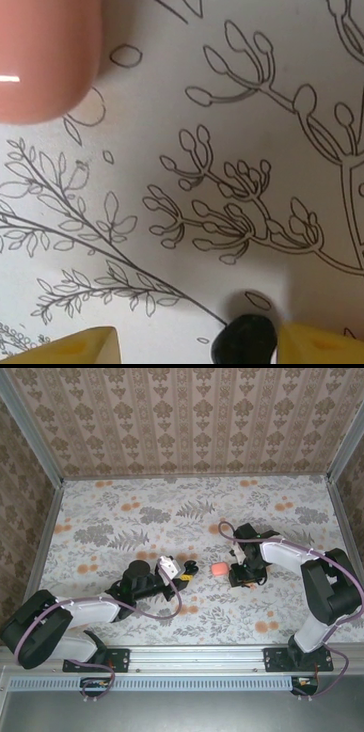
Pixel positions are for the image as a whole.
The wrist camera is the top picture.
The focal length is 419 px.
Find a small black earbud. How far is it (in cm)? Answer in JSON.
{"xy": [246, 357], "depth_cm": 9.5}
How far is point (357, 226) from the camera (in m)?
0.086
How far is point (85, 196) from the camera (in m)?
0.095
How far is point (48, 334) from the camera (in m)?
0.116
